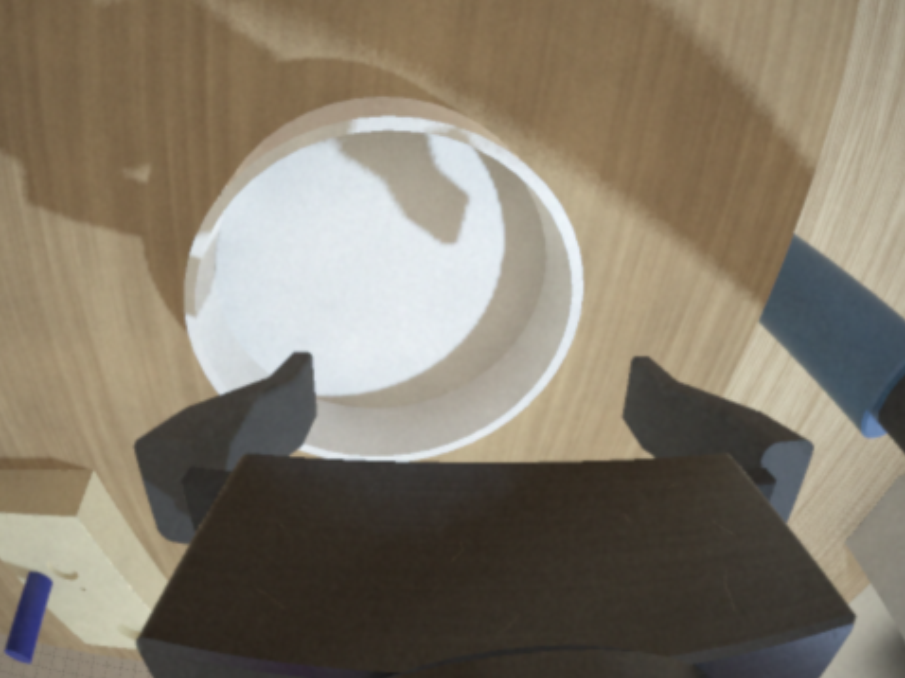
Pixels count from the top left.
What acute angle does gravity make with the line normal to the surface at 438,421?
90 degrees
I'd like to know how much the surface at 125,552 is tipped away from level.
90 degrees
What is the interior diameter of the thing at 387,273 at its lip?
13 cm
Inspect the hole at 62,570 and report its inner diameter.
2 cm
